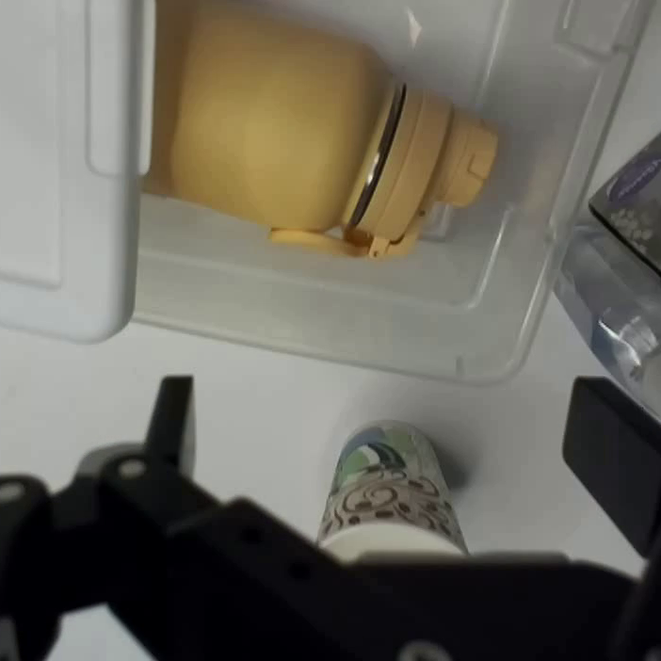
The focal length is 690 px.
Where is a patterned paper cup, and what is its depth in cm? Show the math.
Position in the image: (390, 492)
Opposite edges: (328, 492), (448, 486)
Size in pixels = √((448 − 328)² + (492 − 486)²) = 120 px
Real size ≈ 6.1 cm
Distance = focal length × real size / size in pixels = 690 × 6.1 / 120 = 35.1 cm
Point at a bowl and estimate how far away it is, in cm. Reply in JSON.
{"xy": [354, 316], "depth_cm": 38.8}
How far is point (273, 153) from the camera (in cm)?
27.4
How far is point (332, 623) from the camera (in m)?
0.074
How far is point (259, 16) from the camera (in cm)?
28.3
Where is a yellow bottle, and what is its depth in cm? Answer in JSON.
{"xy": [281, 120], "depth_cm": 26.8}
